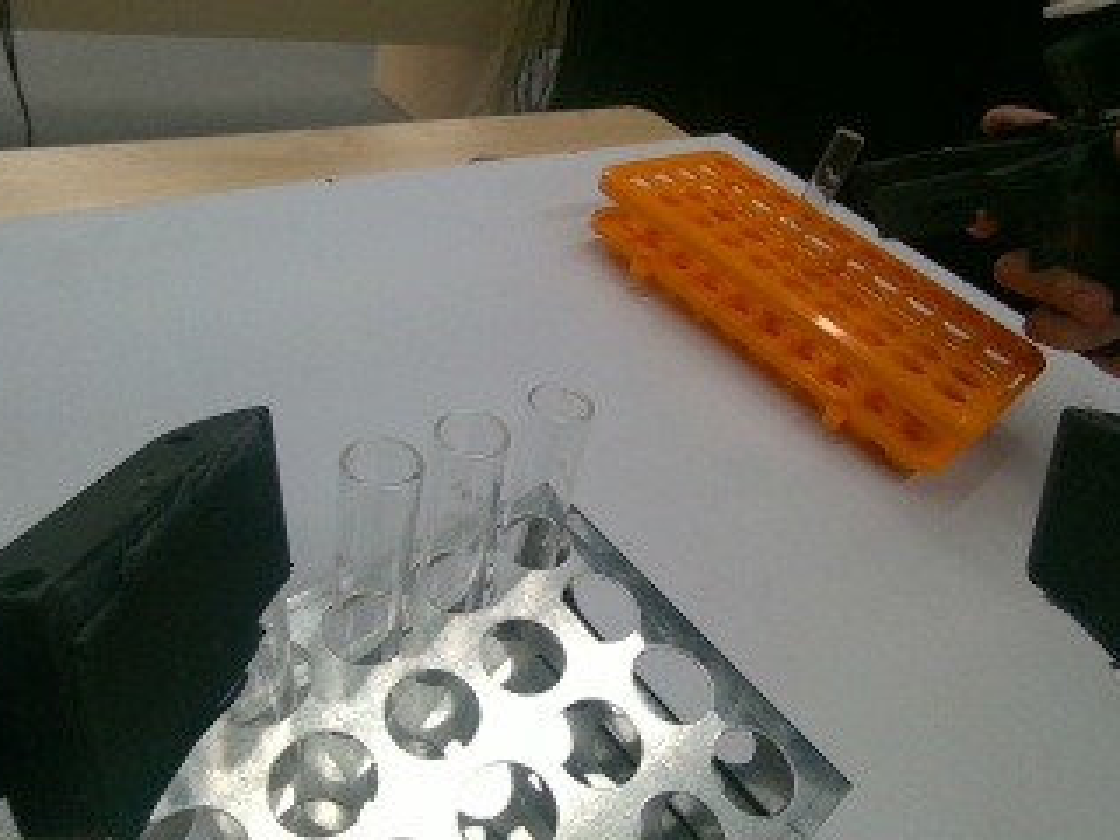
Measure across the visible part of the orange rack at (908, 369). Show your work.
True size ≈ 23.9 cm
Edges: (603, 172), (988, 422)
Size in the image = sqrt((988 - 603)^2 + (422 - 172)^2) = 459 px
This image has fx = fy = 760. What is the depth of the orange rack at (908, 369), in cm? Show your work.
Distance from the camera = focal length * true size / size in the image = 760 * 23.9 / 459 = 39.6 cm
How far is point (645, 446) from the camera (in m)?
0.341
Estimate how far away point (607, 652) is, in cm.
16.8
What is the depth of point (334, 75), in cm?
222.5
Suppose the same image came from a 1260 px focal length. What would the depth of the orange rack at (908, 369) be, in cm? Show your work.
Distance from the camera = focal length * true size / size in the image = 1260 * 23.9 / 459 = 65.6 cm
